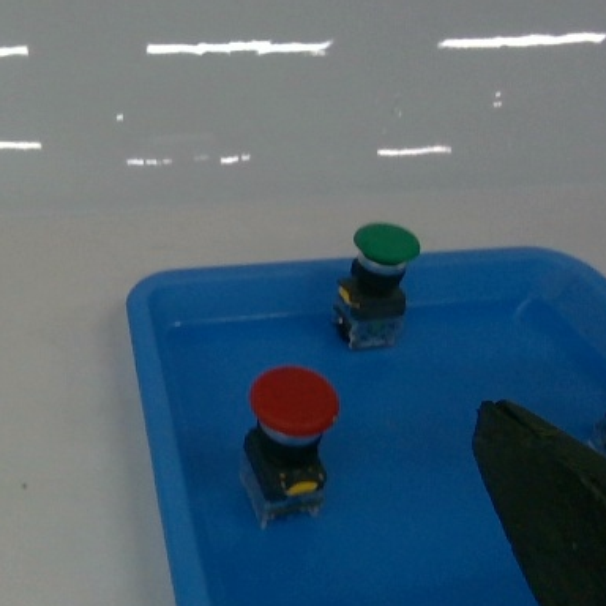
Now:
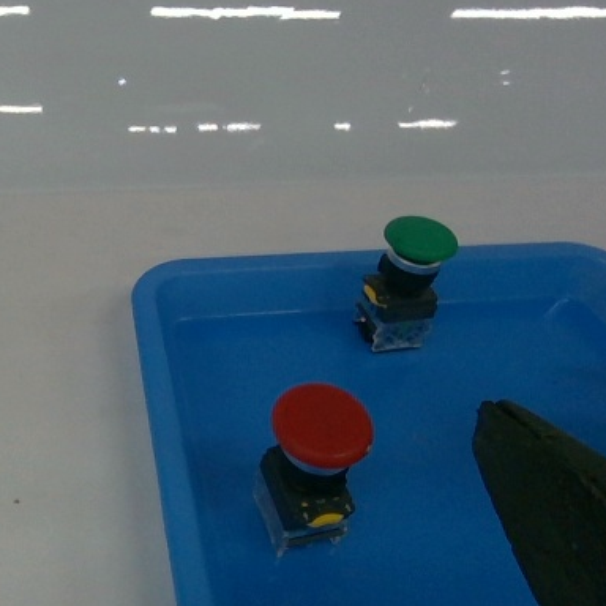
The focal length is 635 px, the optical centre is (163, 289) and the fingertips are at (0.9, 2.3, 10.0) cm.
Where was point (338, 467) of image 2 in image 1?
[308, 435]
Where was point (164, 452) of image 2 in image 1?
[157, 436]
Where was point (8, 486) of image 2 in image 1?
[11, 480]
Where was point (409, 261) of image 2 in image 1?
[377, 263]
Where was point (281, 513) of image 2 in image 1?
[262, 485]
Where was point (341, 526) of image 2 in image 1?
[317, 495]
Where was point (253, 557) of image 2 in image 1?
[240, 531]
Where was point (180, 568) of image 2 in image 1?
[173, 545]
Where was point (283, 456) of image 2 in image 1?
[261, 432]
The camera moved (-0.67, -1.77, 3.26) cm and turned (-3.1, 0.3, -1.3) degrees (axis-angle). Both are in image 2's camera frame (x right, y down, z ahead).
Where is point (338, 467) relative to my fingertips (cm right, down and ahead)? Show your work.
Same point in image 1: (308, 435)
Lens distortion: small
With the camera's turn undone = (308, 435) rotated by (3.1, -0.3, 1.3) degrees = (300, 402)
Disparity in y = 402 − 467 = -65 px
Pixels from centre = 402 − 289 = 113 px
Depth = (focal length × move down − pixels from centre × move ahead) ÷ disparity = (635 × (-1.77) − 113 × 3.26) ÷ (-65) = (-1123.95 − 368.38) ÷ (-65) = -1492.33 ÷ (-65) = 23.0 cm
Right of the camera = (x − centre x) × depth ÷ focal length = (338 − 163) × 23.0 ÷ 635 = 6.3 cm
Down from the camera = (y − centre y) × depth ÷ focal length = (467 − 289) × 23.0 ÷ 635 = 6.4 cm
From the fingertips = (right, down, depth) − fingertips = (6.3, 6.4, 23.0) − (0.9, 2.3, 10.0) = (5.4, 4.1, 13.0) cm
If I closed now, would that point be between the fingertips? no
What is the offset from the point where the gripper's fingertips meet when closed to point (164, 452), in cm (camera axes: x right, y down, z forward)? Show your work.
Same point in image 1: (157, 436)
Lens distortion: small
With the camera's turn undone = (157, 436) rotated by (3.1, -0.3, 1.3) degrees = (151, 400)
Disparity in y = 400 − 452 = -52 px
Pixels from centre = 400 − 289 = 111 px
Depth = (focal length × move down − pixels from centre × move ahead) ÷ disparity = (635 × (-1.77) − 111 × 3.26) ÷ (-52) = (-1123.95 − 361.86) ÷ (-52) = -1485.81 ÷ (-52) = 28.6 cm
Right of the camera = (x − centre x) × depth ÷ focal length = (164 − 163) × 28.6 ÷ 635 = 0.0 cm
Down from the camera = (y − centre y) × depth ÷ focal length = (452 − 289) × 28.6 ÷ 635 = 7.3 cm
From the fingertips = (right, down, depth) − fingertips = (0.0, 7.3, 28.6) − (0.9, 2.3, 10.0) = (-0.9, 5.0, 18.6) cm
If I closed now, would that point be between the fingertips? no
